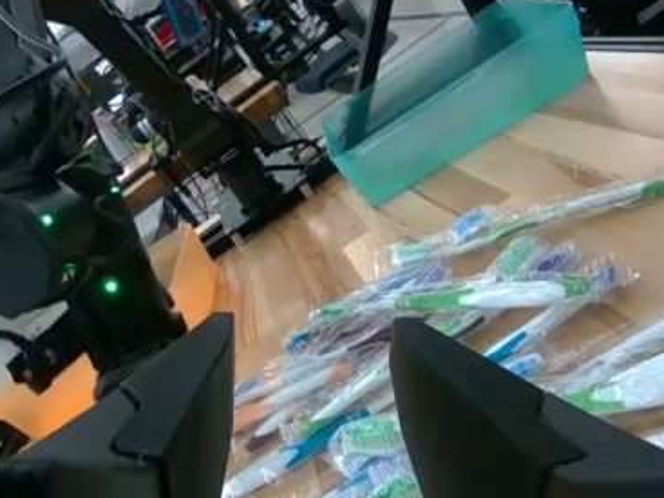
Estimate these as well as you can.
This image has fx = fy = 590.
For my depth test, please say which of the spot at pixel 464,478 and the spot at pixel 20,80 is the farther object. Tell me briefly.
The spot at pixel 20,80, it's more distant.
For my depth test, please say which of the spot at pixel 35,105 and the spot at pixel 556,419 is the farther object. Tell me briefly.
The spot at pixel 35,105, it's more distant.
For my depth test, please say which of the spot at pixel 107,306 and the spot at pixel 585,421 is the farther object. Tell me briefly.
The spot at pixel 107,306, it's more distant.
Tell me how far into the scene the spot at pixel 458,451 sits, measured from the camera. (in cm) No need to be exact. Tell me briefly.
Its depth is about 8 cm.
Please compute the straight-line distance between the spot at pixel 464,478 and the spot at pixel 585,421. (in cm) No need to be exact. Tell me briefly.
Around 2 cm.
